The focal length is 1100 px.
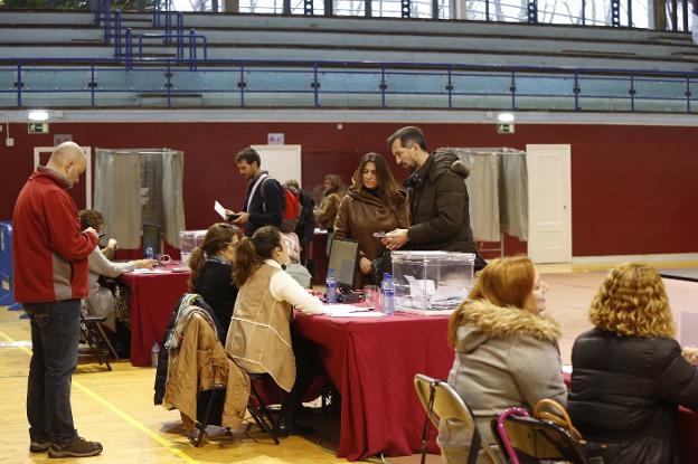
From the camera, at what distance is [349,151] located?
15.9m

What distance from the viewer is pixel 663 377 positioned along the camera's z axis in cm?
350

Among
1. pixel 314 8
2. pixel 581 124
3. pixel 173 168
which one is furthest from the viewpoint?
pixel 314 8

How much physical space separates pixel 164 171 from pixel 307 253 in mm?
2091

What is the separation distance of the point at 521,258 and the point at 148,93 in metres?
12.6

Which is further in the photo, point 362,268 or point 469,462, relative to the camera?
point 362,268

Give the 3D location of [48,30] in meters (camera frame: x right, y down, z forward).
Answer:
(-4.83, -3.24, 17.72)

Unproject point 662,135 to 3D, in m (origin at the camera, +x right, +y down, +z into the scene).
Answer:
(5.12, -1.57, 17.98)

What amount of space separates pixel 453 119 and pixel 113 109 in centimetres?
496

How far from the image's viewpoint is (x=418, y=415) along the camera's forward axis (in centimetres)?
570

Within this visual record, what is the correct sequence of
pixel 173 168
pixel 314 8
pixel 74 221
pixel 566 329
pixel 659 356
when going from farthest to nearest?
pixel 314 8
pixel 173 168
pixel 566 329
pixel 74 221
pixel 659 356

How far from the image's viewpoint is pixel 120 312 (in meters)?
9.12

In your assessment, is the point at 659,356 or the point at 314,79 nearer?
the point at 659,356

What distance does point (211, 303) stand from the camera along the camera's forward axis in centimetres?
660

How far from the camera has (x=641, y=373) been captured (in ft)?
11.6

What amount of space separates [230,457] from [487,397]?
2.32 metres

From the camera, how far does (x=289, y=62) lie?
1598cm

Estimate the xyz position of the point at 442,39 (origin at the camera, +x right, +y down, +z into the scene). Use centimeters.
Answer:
(165, -340, 1950)

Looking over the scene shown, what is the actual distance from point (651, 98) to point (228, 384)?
14138mm

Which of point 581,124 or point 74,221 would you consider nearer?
point 74,221

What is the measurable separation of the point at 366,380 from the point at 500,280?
5.95 ft

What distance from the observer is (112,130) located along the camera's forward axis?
1476cm

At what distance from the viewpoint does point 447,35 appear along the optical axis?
19.6 metres
